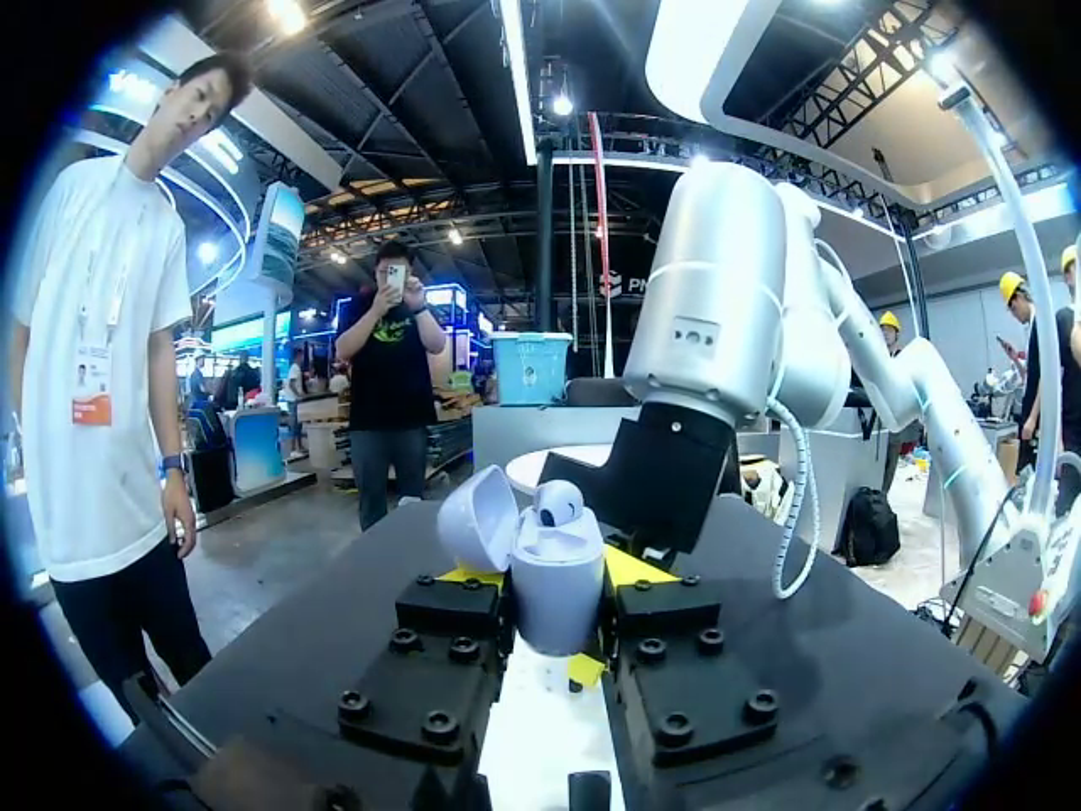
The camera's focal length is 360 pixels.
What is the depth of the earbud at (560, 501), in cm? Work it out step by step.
True size ≈ 1.4 cm
Opposite edges: (535, 508), (581, 497)
Size in pixels = √((581 - 535)² + (508 - 497)²) = 47 px
Depth = focal length · true size / size in pixels = 360 · 1.4 / 47 = 10.7 cm
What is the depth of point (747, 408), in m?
0.174
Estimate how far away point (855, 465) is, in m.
1.387
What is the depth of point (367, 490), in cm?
136.1
